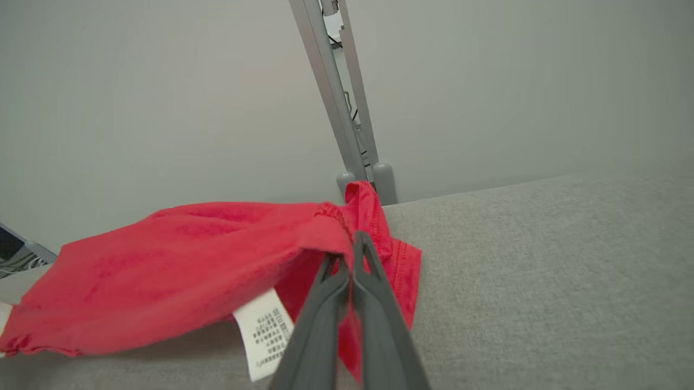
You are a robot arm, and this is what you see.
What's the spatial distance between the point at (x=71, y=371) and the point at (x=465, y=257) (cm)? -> 31.9
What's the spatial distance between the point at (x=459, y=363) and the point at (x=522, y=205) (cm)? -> 13.6
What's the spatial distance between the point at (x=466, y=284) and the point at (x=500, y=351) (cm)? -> 4.3
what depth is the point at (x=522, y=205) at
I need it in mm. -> 205
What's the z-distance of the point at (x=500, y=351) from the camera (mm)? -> 133
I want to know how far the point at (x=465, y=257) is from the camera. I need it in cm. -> 18.2
